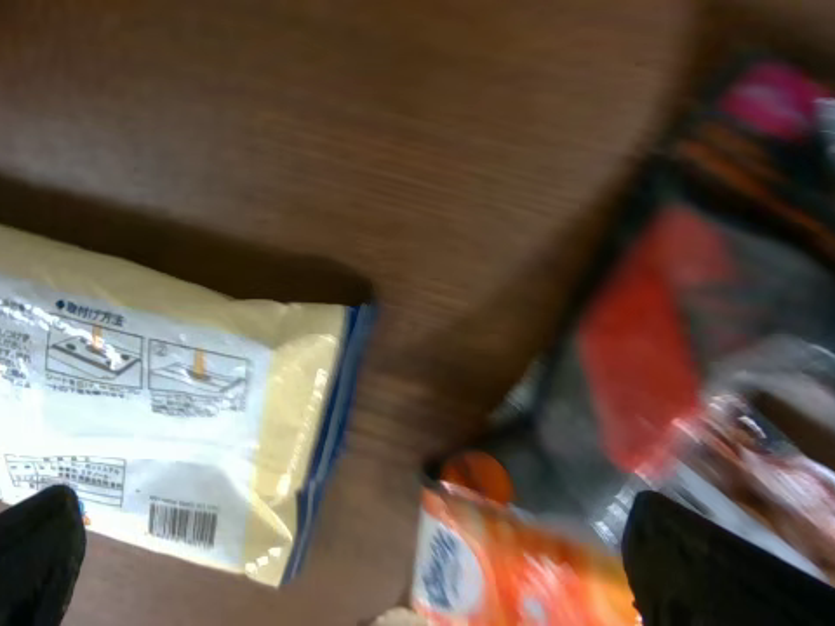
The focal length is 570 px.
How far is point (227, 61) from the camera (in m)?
0.155
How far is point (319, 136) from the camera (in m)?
0.158
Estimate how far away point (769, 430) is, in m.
0.157
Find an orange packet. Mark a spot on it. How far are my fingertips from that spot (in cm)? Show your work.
Where the fingertips would meet: pixel (350, 518), depth: about 9.5 cm
Orange packet: pixel (505, 572), depth: about 16.5 cm
Forward = object depth - fingertip depth = 16.5 - 9.5 = 7.0 cm
Right of the fingertips: about 4.5 cm
Down from the fingertips: about 4.2 cm
Straight-line distance = sqrt(forward^2 + right^2 + down^2) = sqrt(7.0^2 + 4.5^2 + 4.2^2) = 9.3 cm
